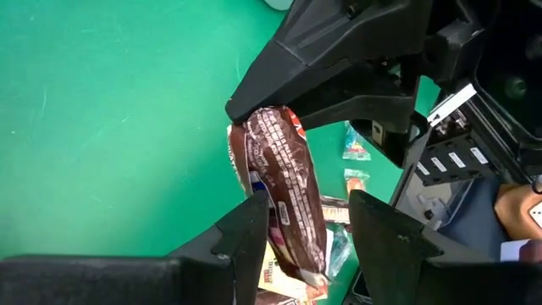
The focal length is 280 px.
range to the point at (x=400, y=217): 77 millimeters
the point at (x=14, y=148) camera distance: 211 millimeters
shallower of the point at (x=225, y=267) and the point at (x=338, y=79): The point at (x=225, y=267)
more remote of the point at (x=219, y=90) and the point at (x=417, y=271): The point at (x=219, y=90)
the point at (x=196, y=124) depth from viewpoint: 284 millimeters
